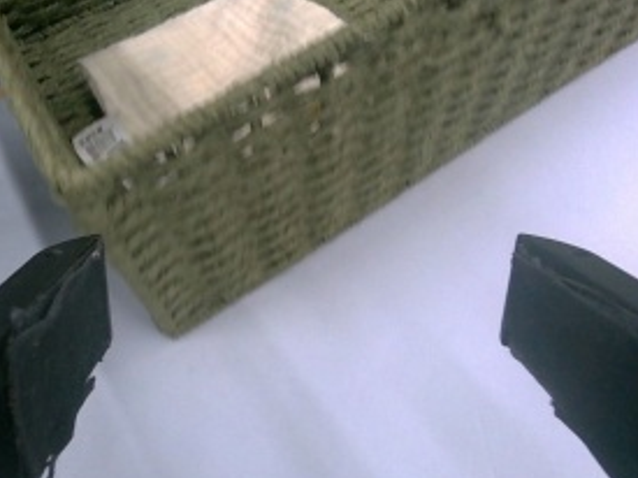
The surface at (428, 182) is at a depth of 26.7 cm.
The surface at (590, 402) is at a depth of 8.2 cm.
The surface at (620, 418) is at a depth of 7.7 cm.
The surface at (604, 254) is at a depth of 24.8 cm.
